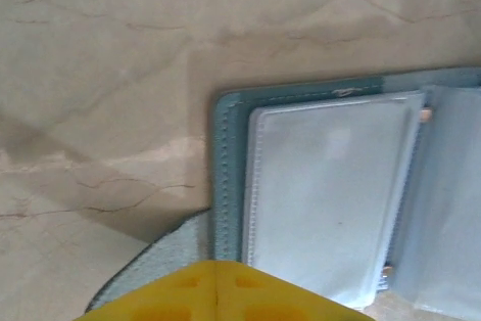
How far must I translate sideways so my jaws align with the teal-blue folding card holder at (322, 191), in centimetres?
Right by 3.5 cm.
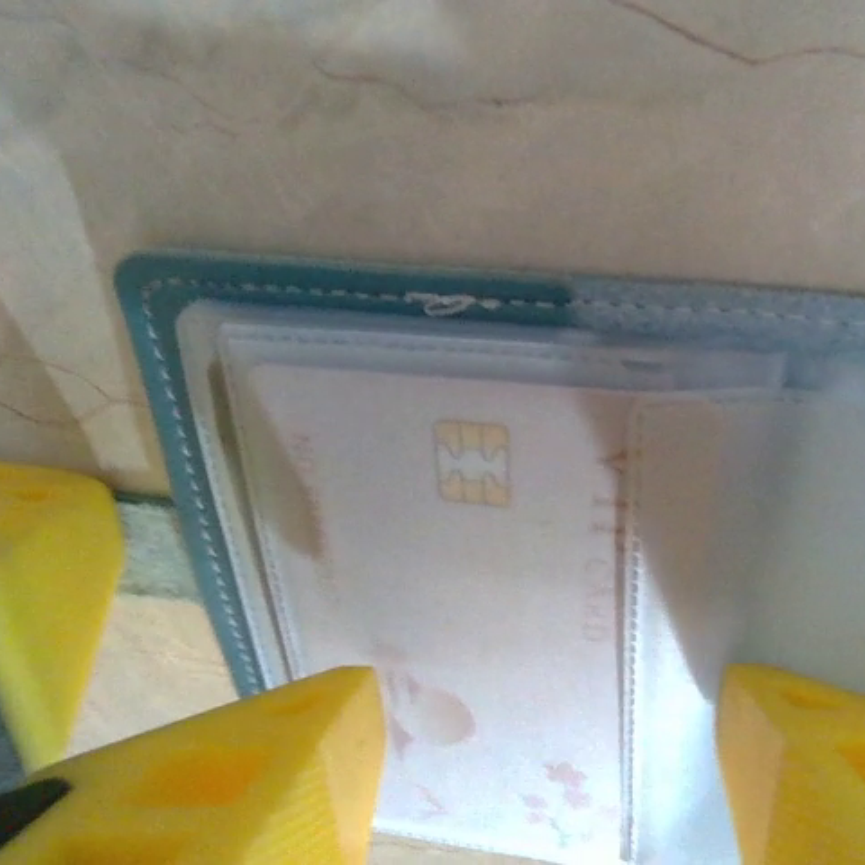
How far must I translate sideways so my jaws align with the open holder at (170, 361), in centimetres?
Left by 5.0 cm.
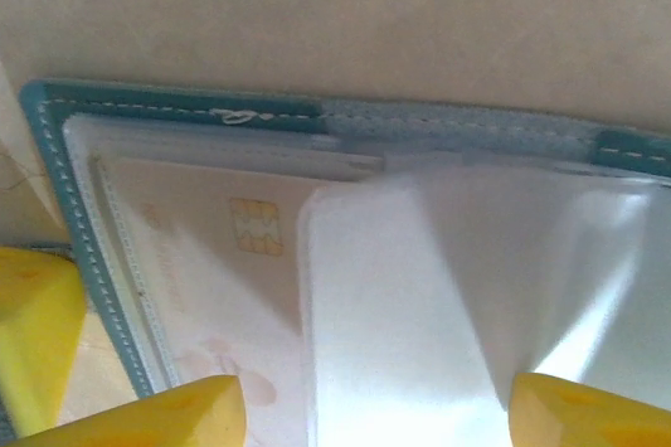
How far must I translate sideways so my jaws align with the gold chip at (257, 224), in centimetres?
Left by 2.1 cm.
